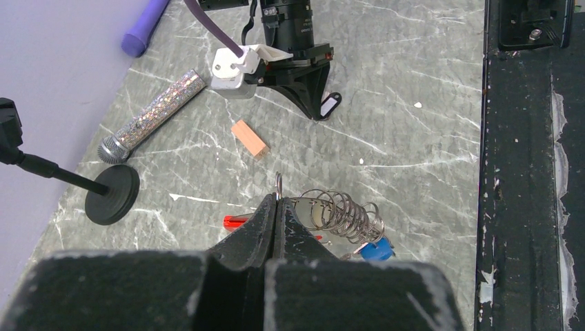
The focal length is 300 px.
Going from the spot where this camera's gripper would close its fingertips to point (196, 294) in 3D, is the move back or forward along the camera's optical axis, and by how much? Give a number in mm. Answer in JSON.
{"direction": "back", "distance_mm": 116}

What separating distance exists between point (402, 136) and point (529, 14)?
223 millimetres

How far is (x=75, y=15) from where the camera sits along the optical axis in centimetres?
58.7

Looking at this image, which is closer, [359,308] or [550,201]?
[359,308]

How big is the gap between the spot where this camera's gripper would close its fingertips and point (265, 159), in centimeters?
29.8

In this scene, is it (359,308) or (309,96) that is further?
(309,96)

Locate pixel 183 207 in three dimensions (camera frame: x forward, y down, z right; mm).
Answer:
(463, 62, -168)

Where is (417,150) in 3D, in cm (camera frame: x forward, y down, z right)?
(36.8, -2.1, 15.5)

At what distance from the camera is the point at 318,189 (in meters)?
0.394

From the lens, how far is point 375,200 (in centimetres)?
36.1

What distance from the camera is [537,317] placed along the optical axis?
10.40 inches

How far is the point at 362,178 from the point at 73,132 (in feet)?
1.928

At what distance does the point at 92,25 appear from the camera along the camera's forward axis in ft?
2.025

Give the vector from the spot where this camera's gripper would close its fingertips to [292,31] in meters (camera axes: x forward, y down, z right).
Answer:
(0.175, -0.166, 0.007)

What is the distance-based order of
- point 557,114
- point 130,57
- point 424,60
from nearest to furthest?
point 557,114
point 424,60
point 130,57

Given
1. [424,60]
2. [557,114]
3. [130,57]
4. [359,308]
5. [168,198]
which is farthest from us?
[130,57]

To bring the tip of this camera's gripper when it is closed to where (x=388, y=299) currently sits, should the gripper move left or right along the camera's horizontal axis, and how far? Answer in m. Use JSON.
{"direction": "right", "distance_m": 0.016}

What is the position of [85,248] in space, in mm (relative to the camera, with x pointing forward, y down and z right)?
(503, 139, -352)

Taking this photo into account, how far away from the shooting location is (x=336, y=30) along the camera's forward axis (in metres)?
0.501

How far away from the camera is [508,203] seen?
1.013 ft

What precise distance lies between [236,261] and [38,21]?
704 millimetres

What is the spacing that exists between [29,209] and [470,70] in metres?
0.763

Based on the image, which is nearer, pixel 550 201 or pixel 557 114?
pixel 550 201

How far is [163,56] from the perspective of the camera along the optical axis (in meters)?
0.659

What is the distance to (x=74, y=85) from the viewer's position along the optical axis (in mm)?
598

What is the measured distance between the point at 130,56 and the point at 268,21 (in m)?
0.520

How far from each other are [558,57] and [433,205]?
9.12 inches
